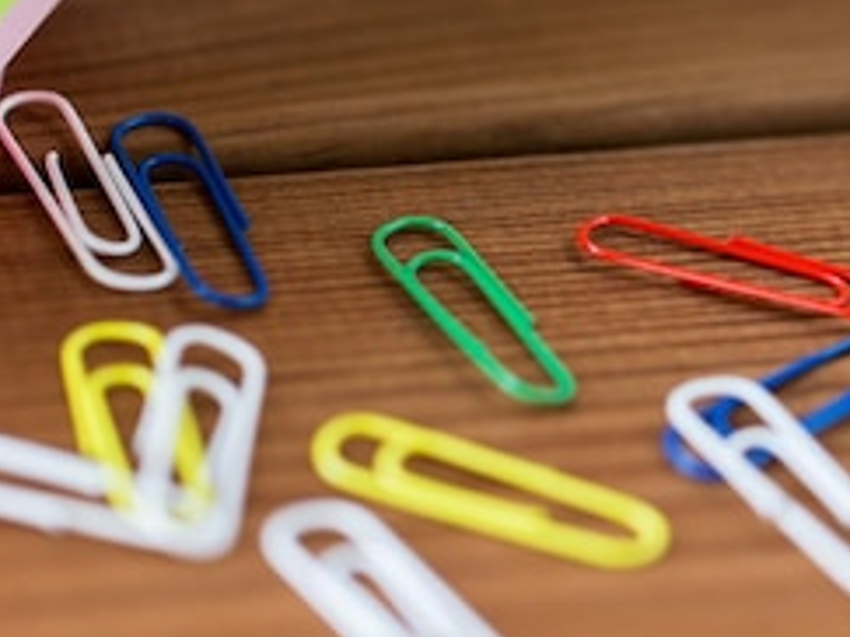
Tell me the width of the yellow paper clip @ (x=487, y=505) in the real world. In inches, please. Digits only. 0.2
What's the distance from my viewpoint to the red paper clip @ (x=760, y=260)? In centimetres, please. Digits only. 33.2
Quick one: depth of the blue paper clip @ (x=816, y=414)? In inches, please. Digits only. 12.3
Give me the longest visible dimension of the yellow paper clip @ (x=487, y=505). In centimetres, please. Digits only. 2.7
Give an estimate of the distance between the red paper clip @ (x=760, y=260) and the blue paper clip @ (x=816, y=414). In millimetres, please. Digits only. 22
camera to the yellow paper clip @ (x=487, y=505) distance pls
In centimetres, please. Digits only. 30.0
